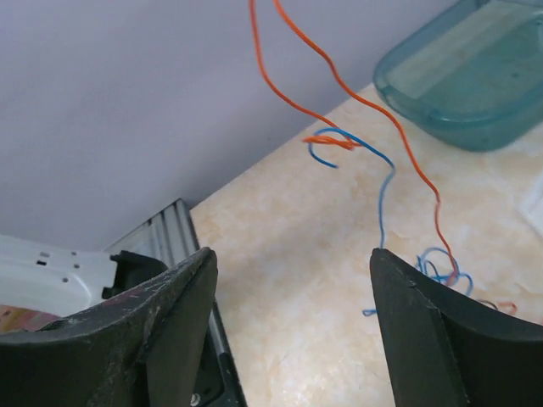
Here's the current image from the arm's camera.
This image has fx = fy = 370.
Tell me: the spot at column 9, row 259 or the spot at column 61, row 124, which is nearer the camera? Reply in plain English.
Looking at the spot at column 9, row 259 and the spot at column 61, row 124, the camera sits closer to the spot at column 9, row 259.
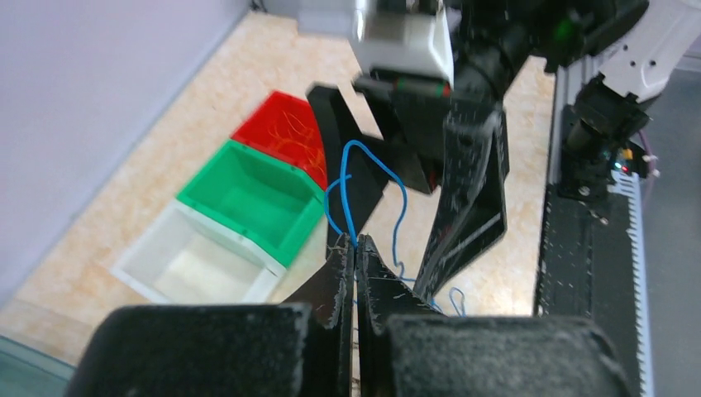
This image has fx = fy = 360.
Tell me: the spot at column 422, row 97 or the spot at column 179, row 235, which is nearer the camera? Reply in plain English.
Looking at the spot at column 422, row 97 and the spot at column 179, row 235, the camera sits closer to the spot at column 422, row 97.
